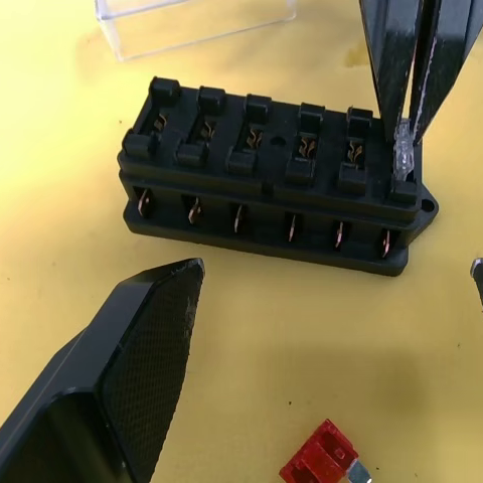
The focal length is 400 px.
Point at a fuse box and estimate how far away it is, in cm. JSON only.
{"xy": [271, 181], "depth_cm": 11.9}
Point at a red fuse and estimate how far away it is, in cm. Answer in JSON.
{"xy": [325, 465], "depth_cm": 11.1}
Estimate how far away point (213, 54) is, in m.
0.180
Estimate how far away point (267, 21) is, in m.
0.191
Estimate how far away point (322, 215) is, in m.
0.123
